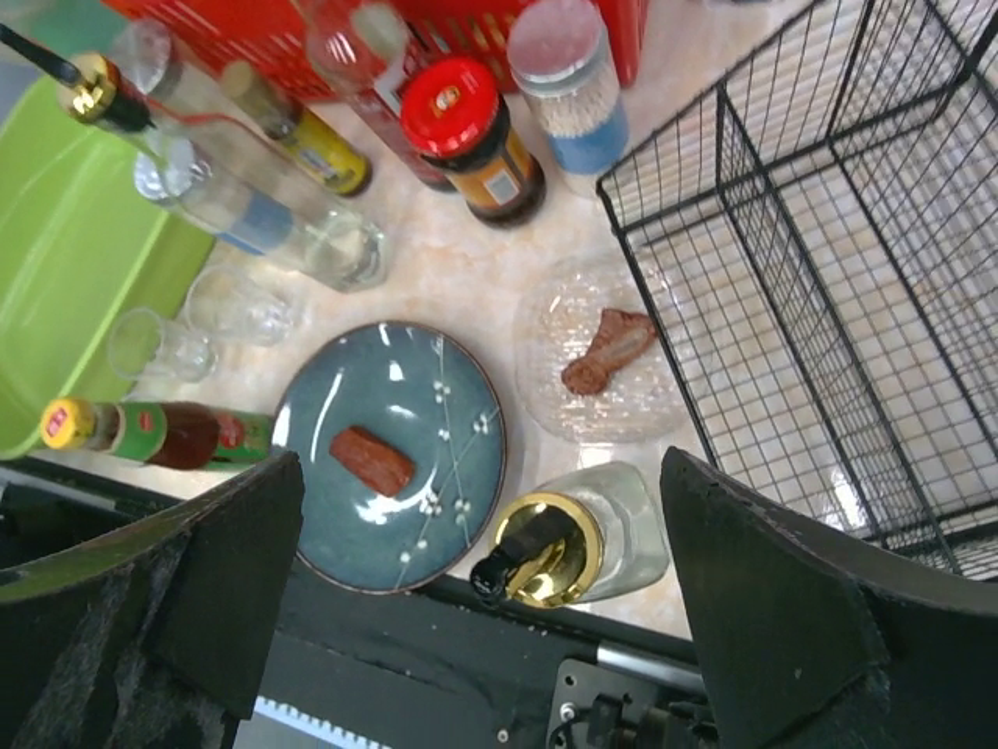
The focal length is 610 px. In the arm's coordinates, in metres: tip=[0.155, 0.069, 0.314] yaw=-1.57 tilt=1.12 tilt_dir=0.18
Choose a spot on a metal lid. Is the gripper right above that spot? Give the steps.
Metal lid: pixel (552, 581)
Where the gripper would land: (631, 495)
Gap right in the image ≈ 0.006 m (measured parallel to the ground, though from here the point appears left of the landing spot)
Gap up in the image ≈ -0.032 m
Image right, in the arm's axes = (cos(yaw), sin(yaw)) = (cos(-1.57), sin(-1.57)) = (0.001, -1.000)
Image up, in the arm's axes = (-sin(yaw), cos(yaw)) = (1.000, 0.001)
Move = gap right · image right + gap up · image up = 0.006 · (0.001, -1.000) + (-0.032) · (1.000, 0.001) = (-0.032, -0.006) m
New position = tip + move = (0.155, 0.069) + (-0.032, -0.006) = (0.123, 0.063) m
Distance to move = √((-0.032)² + (-0.006)²) = 0.033 m
Lined up (within 0.02 m)? 0.033 ≥ 0.02, so no
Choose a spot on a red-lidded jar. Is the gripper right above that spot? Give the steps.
Red-lidded jar: pixel (456, 113)
Where the gripper would land: (631, 495)
Gap right in the image ≈ -0.082 m
Gap up in the image ≈ 0.228 m
Image right, in the arm's axes = (cos(yaw), sin(yaw)) = (cos(-1.57), sin(-1.57)) = (0.001, -1.000)
Image up, in the arm's axes = (-sin(yaw), cos(yaw)) = (1.000, 0.001)
Move = gap right · image right + gap up · image up = -0.082 · (0.001, -1.000) + 0.228 · (1.000, 0.001) = (0.228, 0.082) m
New position = tip + move = (0.155, 0.069) + (0.228, 0.082) = (0.383, 0.151) m
Distance to move = √(0.228² + 0.082²) = 0.242 m
Lined up (within 0.02 m)? 0.242 ≥ 0.02, so no
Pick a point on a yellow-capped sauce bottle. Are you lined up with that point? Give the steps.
Yellow-capped sauce bottle: pixel (289, 124)
Where the gripper would land: (631, 495)
Gap right in the image ≈ -0.232 m
Gap up in the image ≈ 0.273 m
Image right, in the arm's axes = (cos(yaw), sin(yaw)) = (cos(-1.57), sin(-1.57)) = (0.001, -1.000)
Image up, in the arm's axes = (-sin(yaw), cos(yaw)) = (1.000, 0.001)
Move = gap right · image right + gap up · image up = -0.232 · (0.001, -1.000) + 0.273 · (1.000, 0.001) = (0.273, 0.232) m
New position = tip + move = (0.155, 0.069) + (0.273, 0.232) = (0.428, 0.301) m
Distance to move = √(0.273² + 0.232²) = 0.358 m
Lined up (within 0.02 m)? 0.358 ≥ 0.02, so no
